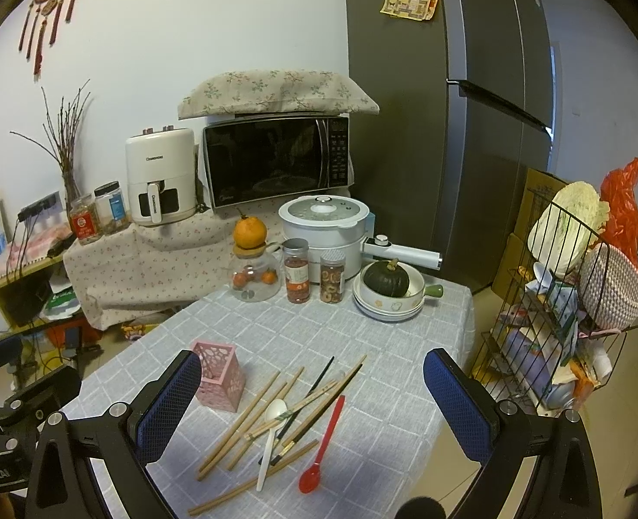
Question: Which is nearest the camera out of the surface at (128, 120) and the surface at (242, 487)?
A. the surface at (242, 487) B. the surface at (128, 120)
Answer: A

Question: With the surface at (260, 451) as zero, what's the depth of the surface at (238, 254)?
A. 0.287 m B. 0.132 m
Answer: A

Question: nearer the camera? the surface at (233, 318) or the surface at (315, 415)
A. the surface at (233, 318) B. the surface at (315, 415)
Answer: B

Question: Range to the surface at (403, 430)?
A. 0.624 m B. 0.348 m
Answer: B

